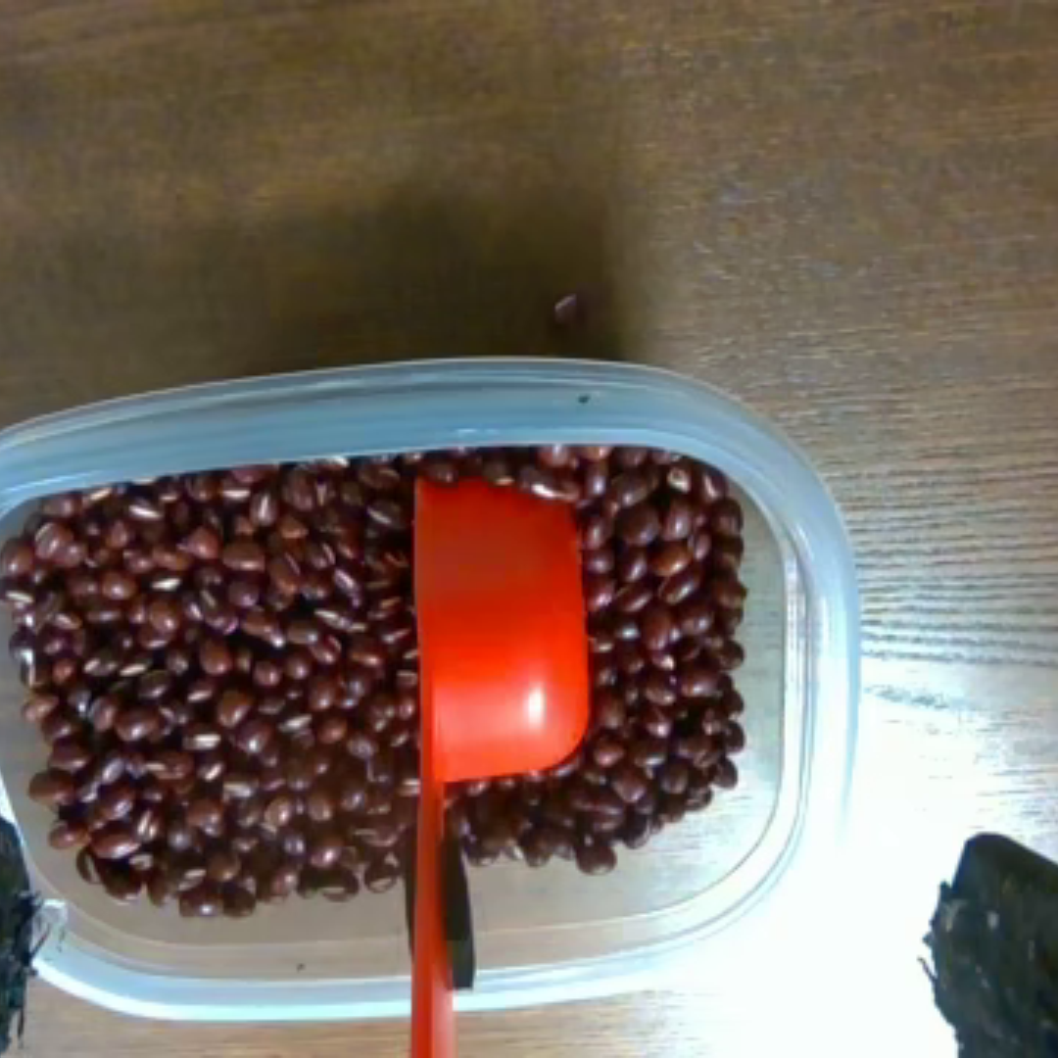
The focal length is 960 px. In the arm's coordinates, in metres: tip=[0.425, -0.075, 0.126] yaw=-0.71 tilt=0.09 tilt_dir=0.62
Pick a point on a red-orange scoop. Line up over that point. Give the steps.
Red-orange scoop: at (495, 539)
Spot straight below the gripper: (490, 600)
Error right in the image: about 0.001 m
Error up in the image: about 0.008 m
Image right, in the arm's axes = (cos(yaw), sin(yaw)) = (cos(-0.71), sin(-0.71)) = (0.758, -0.652)
Image up, in the arm's axes = (-sin(yaw), cos(yaw)) = (0.652, 0.758)
Move = error right * image right + error up * image up = 0.001 * (0.758, -0.652) + 0.008 * (0.652, 0.758) = (0.006, 0.005) m
New position = tip + move = (0.425, -0.075) + (0.006, 0.005) = (0.431, -0.070) m
Distance to move = sqrt(0.006^2 + 0.005^2) = 0.008 m
Lined up to begin with (within 0.02 m)? 0.008 < 0.02, so yes
